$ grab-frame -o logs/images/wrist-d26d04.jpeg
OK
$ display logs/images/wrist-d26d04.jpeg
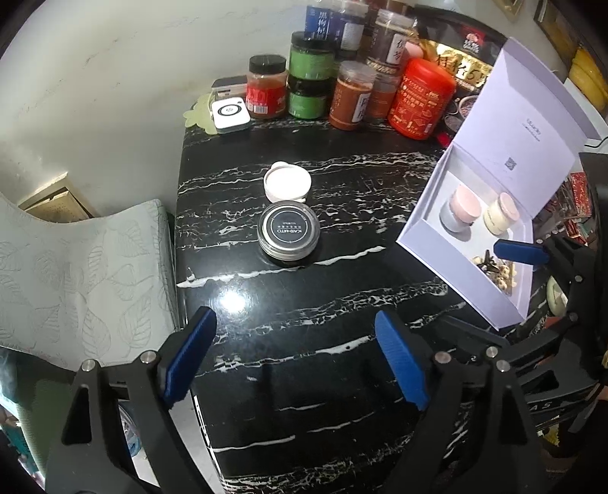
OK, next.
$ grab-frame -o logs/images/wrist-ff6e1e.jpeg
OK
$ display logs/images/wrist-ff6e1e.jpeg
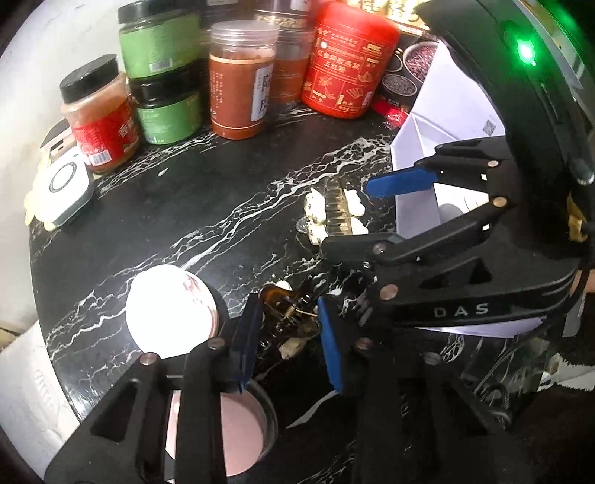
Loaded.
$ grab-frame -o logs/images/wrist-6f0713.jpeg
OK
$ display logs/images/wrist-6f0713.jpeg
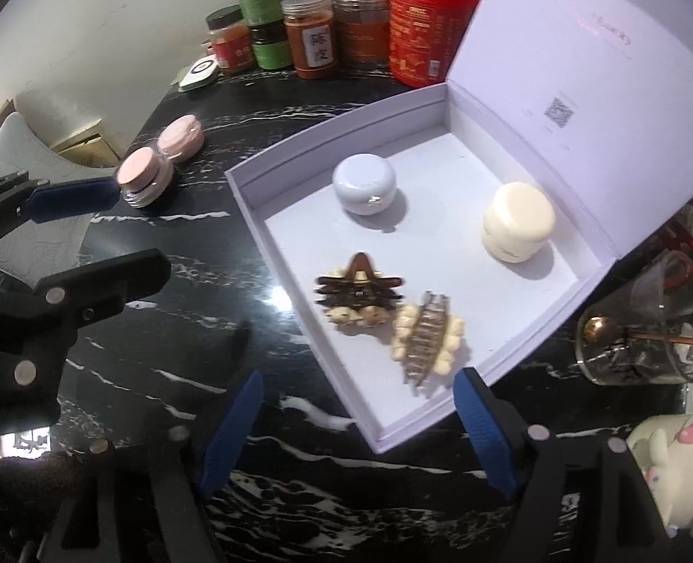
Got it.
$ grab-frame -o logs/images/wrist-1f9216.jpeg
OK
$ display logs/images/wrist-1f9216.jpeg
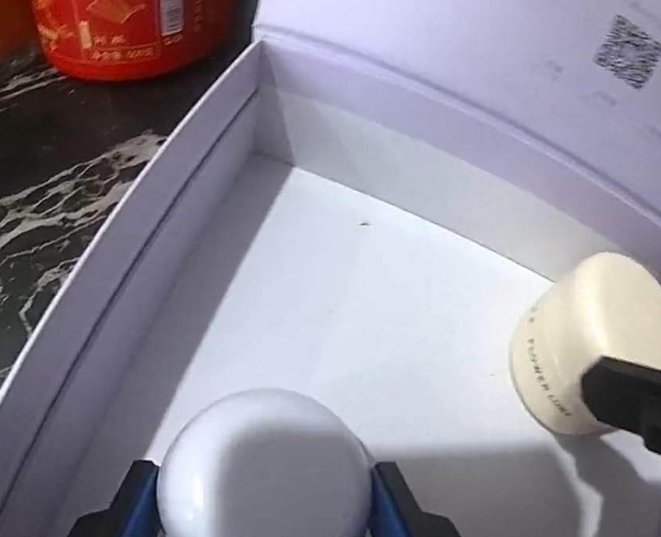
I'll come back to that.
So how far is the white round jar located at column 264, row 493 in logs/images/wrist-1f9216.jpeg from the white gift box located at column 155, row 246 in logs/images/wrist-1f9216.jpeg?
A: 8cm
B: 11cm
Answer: A: 8cm
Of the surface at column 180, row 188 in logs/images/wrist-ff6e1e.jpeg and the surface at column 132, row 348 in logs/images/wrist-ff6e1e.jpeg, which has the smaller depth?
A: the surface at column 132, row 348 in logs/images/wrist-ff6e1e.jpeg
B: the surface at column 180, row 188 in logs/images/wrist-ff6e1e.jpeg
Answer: A: the surface at column 132, row 348 in logs/images/wrist-ff6e1e.jpeg
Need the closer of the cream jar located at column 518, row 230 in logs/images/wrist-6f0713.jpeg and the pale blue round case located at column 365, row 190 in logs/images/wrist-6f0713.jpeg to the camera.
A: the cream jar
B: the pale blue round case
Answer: A: the cream jar
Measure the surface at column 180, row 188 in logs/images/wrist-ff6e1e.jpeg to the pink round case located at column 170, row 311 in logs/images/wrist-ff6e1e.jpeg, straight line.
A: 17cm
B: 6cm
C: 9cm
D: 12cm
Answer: D: 12cm
